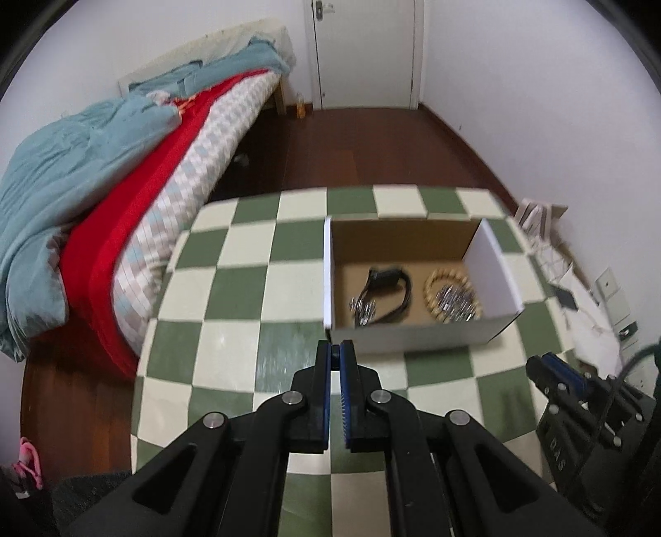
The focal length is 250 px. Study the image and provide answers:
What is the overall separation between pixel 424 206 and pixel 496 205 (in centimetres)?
15.3

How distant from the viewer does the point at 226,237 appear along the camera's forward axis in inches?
14.03

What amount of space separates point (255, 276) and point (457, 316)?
0.249m

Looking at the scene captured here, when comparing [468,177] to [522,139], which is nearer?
[522,139]

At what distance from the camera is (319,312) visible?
0.280 m

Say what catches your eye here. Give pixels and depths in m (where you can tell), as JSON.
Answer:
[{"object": "black cord bracelet", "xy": [382, 295]}, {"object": "white cardboard box", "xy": [413, 337], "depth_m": 0.211}, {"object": "bed", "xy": [124, 186], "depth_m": 0.416}, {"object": "gold beaded bracelet", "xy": [429, 293]}, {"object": "white door", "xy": [364, 50]}]

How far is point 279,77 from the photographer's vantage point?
4.253 feet

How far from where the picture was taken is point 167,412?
0.697 ft

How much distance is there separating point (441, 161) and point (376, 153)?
39.3 centimetres

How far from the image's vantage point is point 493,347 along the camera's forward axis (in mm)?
239

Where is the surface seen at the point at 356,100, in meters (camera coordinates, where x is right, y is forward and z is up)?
(0.212, 1.810, 1.577)

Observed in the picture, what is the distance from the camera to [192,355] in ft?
0.832

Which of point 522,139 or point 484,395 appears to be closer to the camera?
point 484,395

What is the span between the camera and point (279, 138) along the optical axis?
153.2 centimetres

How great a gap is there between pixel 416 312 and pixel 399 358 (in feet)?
0.186

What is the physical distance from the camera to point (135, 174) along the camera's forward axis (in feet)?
1.469

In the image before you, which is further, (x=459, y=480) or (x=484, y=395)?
(x=484, y=395)

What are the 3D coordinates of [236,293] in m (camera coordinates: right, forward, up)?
(-0.119, 0.299, -0.016)
